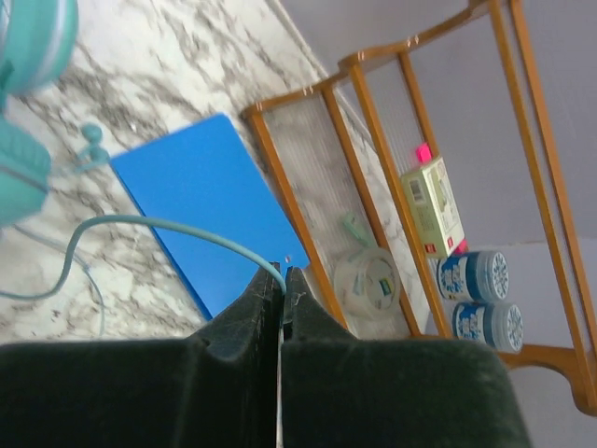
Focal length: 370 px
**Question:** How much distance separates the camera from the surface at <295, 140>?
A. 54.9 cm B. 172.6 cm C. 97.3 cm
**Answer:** A

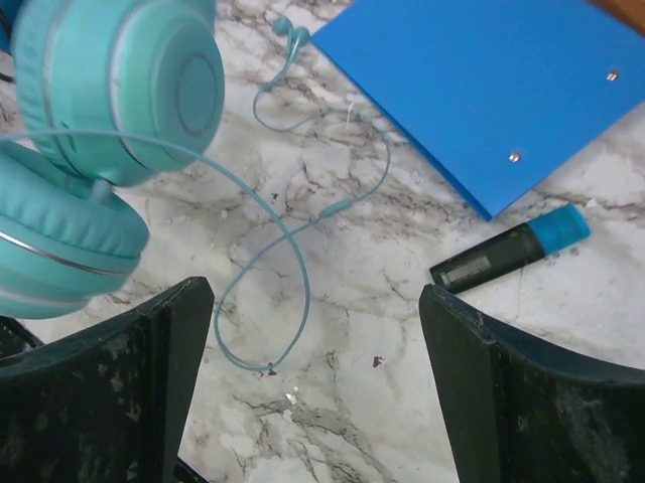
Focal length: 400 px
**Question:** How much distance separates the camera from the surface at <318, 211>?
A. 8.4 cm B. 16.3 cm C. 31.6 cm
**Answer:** C

